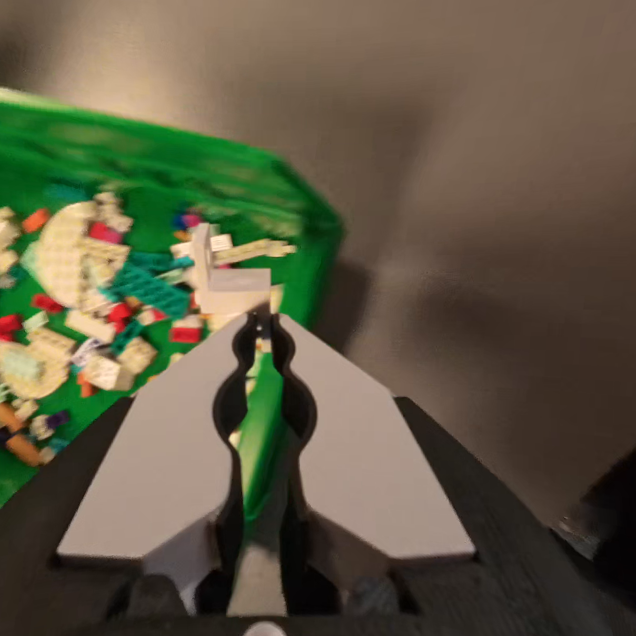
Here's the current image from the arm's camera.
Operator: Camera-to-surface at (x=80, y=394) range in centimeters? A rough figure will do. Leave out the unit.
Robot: 26
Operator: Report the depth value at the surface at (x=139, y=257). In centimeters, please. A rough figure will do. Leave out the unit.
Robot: 24
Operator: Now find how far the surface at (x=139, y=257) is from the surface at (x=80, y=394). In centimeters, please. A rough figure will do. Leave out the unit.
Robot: 10
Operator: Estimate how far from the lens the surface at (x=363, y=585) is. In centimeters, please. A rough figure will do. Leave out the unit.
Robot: 6
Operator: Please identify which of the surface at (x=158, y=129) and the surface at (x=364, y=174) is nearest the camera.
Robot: surface at (x=158, y=129)
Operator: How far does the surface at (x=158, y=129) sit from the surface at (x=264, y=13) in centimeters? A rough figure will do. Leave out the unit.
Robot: 15
